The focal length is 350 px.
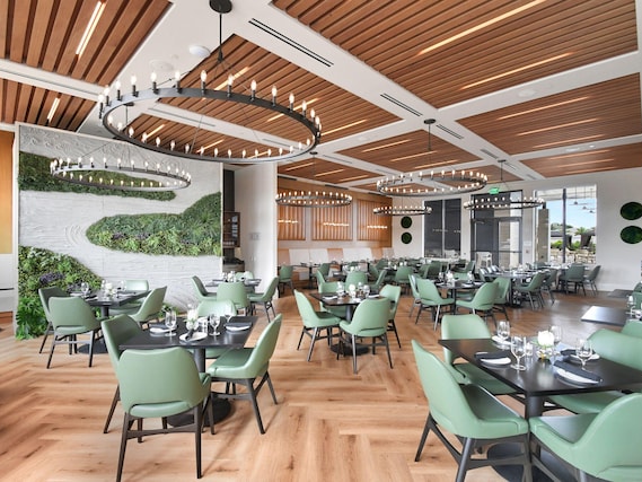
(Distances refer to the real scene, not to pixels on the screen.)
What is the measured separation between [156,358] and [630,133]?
9445 millimetres

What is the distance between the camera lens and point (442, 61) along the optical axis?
4.36m

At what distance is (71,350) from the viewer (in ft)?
16.8

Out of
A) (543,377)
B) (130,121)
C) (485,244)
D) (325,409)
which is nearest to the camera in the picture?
(543,377)

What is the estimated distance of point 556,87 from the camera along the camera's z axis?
16.5 ft

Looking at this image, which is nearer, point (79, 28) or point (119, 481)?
point (119, 481)

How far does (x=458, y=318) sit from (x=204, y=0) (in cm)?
384

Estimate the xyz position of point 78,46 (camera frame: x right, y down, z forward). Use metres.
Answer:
(-2.80, -2.24, 4.06)

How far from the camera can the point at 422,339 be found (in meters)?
5.97

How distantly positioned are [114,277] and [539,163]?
1131 centimetres

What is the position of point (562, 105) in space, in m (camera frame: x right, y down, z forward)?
(4.02, -2.25, 5.75)

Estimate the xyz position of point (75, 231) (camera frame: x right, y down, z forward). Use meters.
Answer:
(-4.81, -0.18, 6.87)

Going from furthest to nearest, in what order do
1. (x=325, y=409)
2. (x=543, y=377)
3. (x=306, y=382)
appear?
(x=306, y=382), (x=325, y=409), (x=543, y=377)

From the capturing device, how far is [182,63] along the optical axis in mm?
4324

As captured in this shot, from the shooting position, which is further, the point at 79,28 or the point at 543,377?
the point at 79,28

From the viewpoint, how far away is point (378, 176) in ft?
40.0

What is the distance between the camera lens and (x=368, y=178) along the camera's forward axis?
12.8 meters

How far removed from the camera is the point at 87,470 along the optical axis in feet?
8.46

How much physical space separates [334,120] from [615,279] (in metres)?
11.3

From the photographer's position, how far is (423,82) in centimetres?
497

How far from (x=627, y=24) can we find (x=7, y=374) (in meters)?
8.15

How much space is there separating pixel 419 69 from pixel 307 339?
14.6 ft

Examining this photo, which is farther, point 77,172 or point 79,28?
point 77,172
